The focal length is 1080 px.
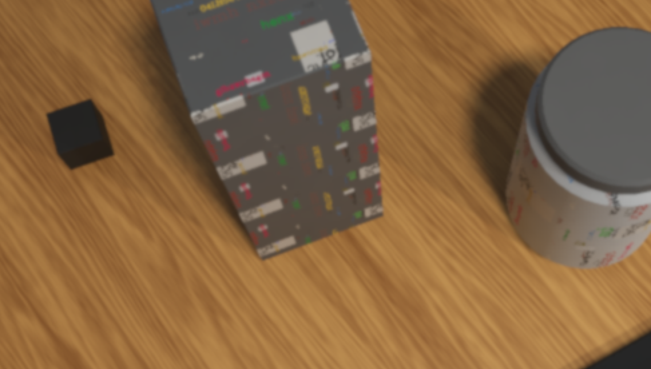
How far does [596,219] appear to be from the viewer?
50.1 cm

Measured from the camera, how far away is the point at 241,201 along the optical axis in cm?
50.6

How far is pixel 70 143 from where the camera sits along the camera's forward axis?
0.606m

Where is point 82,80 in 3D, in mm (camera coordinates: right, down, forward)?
(-144, -61, 648)

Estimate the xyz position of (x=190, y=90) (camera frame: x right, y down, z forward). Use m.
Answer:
(-0.051, -0.035, 0.409)

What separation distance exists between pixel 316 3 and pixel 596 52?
0.465 ft

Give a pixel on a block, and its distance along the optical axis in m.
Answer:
[80, 134], 0.607 m

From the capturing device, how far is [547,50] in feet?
2.074

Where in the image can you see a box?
(274, 79)

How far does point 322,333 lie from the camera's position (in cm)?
58.7

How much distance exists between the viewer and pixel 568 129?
471 millimetres

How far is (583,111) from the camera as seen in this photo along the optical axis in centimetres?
47.3

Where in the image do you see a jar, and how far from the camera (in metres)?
(607,145), 0.468 metres

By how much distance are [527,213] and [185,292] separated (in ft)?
0.633

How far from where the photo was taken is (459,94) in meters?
0.627
